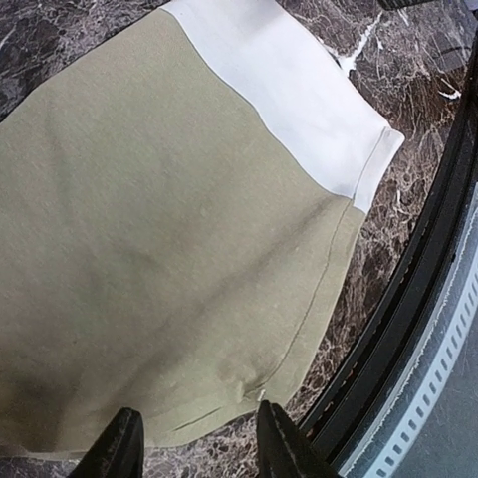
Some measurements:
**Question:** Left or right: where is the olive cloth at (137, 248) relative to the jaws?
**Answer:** Hmm, left.

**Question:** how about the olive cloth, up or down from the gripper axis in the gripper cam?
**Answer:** Go up.

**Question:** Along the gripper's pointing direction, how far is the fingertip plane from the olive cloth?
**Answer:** 62 millimeters.

